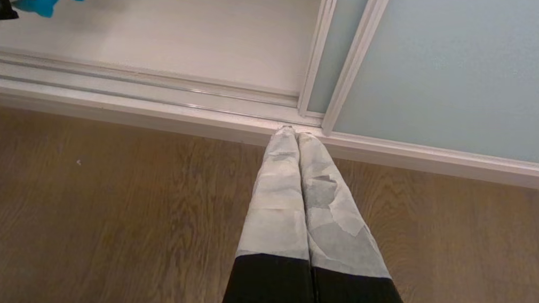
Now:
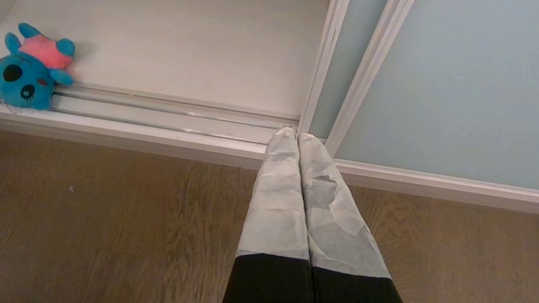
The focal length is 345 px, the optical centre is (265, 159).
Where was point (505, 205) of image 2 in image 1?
[497, 179]
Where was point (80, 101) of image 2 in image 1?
[88, 78]
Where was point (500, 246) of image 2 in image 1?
[493, 217]
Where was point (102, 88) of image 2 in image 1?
[109, 66]
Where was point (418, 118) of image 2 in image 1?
[412, 86]
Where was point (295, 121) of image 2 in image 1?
[295, 98]
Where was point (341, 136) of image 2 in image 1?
[339, 106]
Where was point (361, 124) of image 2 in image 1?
[358, 93]
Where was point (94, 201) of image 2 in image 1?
[101, 174]
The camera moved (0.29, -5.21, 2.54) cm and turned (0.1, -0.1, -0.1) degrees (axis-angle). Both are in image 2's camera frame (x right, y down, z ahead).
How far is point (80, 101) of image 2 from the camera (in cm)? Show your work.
Same point in image 1: (88, 78)
Lens distortion: small
Corrected for the turn = (88, 78) rotated by (-0.1, 0.1, 0.1) degrees = (89, 78)
Disparity in y = 78 - 101 = -23 px
Pixels from centre = 78 - 159 = -81 px
Depth = (focal length × move down - pixels from centre × move ahead) / disparity = (345 × (-5.21) - (-81) × 2.54) / (-23) = (-1797.45 - (-205.74)) / (-23) = -1591.71 / (-23) = 69.2 cm
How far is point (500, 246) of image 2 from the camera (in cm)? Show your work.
Same point in image 1: (493, 217)
Lens distortion: small
Corrected for the turn = (493, 217) rotated by (-0.1, 0.1, 0.1) degrees = (494, 218)
Disparity in y = 218 - 246 = -28 px
Pixels from centre = 218 - 159 = 59 px
Depth = (focal length × move down - pixels from centre × move ahead) / disparity = (345 × (-5.21) - 59 × 2.54) / (-28) = (-1797.45 - 149.86) / (-28) = -1947.31 / (-28) = 69.5 cm
